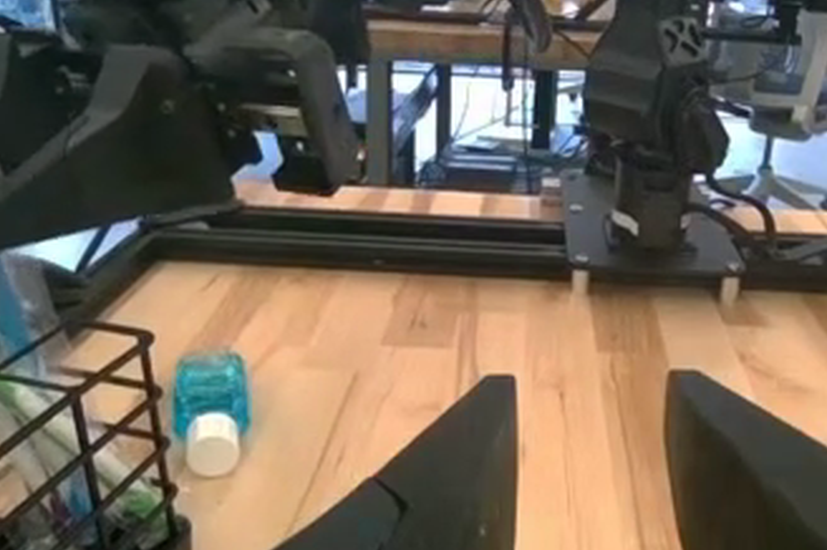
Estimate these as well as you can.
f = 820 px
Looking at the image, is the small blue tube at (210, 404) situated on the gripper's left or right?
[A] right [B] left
[B]

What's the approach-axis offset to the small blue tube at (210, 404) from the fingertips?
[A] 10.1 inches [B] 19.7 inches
[A]

